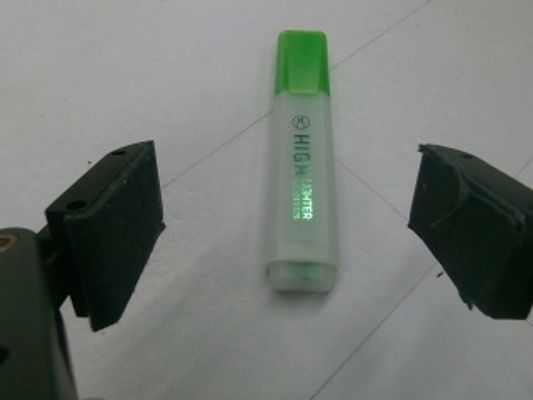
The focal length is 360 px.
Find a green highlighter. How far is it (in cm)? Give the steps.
Location: (302, 175)
Opposite edges: (270, 161), (333, 161)
Span in the image = 333 - 270 = 63 px
Real span ≈ 2.4 cm
Distance from the camera = focal length × real span / span in the image = 360 × 2.4 / 63 = 13.7 cm
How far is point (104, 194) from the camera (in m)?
0.08
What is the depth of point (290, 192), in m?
0.13
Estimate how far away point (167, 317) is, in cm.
12.4
